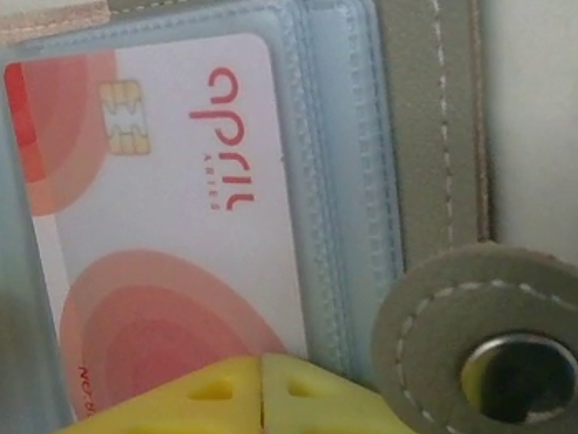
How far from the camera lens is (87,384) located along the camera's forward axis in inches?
4.73

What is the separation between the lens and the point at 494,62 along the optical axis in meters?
0.074

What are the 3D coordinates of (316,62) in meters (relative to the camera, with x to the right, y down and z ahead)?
(0.003, -0.019, 0.080)

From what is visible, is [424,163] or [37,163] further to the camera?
[37,163]

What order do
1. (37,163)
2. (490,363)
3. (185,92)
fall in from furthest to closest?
(37,163) > (185,92) > (490,363)

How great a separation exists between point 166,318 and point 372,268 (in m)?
0.037

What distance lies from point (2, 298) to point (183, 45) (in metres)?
0.075

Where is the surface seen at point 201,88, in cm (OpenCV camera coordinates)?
(-1.2, -1.7, 8.7)

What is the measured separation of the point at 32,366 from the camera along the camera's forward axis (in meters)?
0.132

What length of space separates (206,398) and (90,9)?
6.8 centimetres

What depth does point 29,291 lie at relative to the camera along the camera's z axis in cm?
12.5

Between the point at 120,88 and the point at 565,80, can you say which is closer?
the point at 565,80

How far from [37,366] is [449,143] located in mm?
96

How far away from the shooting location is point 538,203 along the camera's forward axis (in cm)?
7.6

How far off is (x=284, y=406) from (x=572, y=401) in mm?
31

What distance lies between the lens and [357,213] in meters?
0.083

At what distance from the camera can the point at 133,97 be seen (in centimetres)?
9.4

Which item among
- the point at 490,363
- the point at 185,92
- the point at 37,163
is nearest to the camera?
the point at 490,363

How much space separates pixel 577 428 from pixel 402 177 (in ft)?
0.104

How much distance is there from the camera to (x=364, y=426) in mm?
75

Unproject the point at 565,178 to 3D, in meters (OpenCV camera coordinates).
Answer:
(0.031, -0.004, 0.074)

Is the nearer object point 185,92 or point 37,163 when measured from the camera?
point 185,92

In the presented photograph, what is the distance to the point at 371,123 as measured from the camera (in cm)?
7.9
